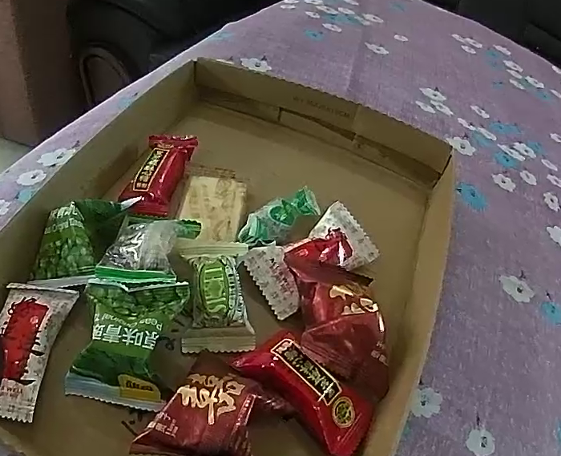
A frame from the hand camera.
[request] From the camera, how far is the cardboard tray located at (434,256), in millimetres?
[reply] 274 millimetres
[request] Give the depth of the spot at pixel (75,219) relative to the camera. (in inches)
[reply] 9.1 inches
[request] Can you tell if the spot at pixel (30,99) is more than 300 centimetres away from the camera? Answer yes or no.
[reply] no
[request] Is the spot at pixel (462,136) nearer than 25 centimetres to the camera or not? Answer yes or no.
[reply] no
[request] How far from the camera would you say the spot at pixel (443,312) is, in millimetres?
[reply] 282 millimetres
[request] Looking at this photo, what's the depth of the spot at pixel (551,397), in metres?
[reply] 0.256 metres
